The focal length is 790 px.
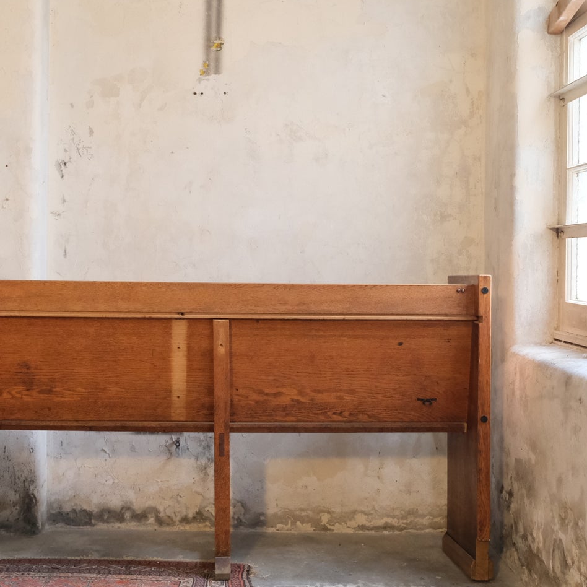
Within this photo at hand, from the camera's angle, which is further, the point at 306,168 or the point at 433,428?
the point at 306,168

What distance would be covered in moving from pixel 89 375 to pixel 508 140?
204 cm

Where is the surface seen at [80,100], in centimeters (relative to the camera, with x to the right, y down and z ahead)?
(-102, -92, 370)

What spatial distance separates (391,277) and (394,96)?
2.84 ft

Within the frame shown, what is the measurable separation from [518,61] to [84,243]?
6.99 ft

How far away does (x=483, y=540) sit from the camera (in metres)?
3.14

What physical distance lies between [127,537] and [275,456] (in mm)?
768

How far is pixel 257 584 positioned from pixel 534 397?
50.9 inches

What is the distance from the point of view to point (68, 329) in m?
3.12

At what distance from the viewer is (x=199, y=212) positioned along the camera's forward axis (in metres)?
3.74

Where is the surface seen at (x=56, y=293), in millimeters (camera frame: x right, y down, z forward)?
(-933, 1, 3078)

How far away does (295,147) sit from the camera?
3.75 meters

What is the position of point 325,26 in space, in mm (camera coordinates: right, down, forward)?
(153, -1277, 3733)

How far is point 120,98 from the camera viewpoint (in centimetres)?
370

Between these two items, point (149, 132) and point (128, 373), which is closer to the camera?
point (128, 373)

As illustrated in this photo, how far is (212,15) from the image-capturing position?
370 cm

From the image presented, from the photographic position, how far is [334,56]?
374 centimetres

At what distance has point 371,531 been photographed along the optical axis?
3.78 meters

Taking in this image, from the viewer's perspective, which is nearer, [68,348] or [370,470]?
[68,348]

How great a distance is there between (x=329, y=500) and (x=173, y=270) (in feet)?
4.33

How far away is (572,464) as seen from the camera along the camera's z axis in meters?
2.75
